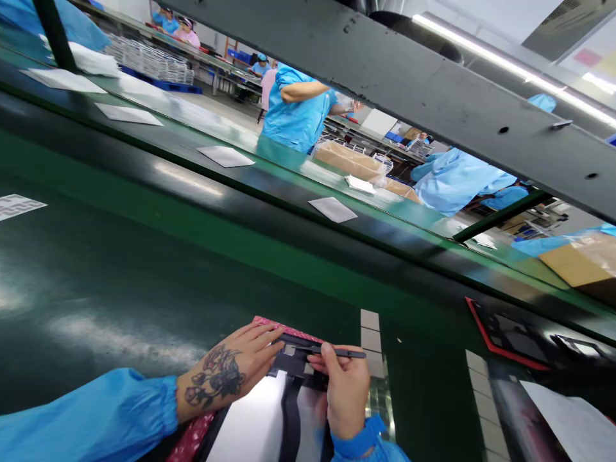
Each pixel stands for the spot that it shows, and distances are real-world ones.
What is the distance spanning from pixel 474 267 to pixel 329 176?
106.9 centimetres

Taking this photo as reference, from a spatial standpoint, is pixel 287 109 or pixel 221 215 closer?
pixel 221 215

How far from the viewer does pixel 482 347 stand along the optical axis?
523mm

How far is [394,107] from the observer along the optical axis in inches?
6.67

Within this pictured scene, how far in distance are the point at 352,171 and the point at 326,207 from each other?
0.683m

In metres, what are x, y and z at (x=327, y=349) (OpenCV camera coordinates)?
(0.031, 0.246, 0.313)

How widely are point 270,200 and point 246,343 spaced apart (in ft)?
1.848

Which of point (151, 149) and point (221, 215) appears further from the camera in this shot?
point (151, 149)

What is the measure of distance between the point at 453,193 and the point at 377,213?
97.4cm

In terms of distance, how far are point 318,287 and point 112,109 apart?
113.9 centimetres

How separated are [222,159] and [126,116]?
40.4 centimetres

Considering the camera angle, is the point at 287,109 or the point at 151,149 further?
the point at 287,109

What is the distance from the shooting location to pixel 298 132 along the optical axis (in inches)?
48.89

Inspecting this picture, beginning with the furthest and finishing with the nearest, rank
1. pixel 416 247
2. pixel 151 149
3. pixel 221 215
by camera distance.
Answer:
pixel 416 247 → pixel 151 149 → pixel 221 215

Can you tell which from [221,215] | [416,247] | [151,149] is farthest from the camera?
[416,247]

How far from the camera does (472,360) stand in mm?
468

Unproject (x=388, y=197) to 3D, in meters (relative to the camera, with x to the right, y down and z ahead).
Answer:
(0.496, -0.275, 1.203)

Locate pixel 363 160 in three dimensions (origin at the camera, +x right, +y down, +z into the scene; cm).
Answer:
(44.1, -74.4, 155.9)

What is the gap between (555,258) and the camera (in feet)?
5.258

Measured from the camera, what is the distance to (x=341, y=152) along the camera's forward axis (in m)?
1.568

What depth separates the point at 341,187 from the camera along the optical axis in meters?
1.055

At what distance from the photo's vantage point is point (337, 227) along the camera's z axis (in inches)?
26.74

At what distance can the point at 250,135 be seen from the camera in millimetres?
1434
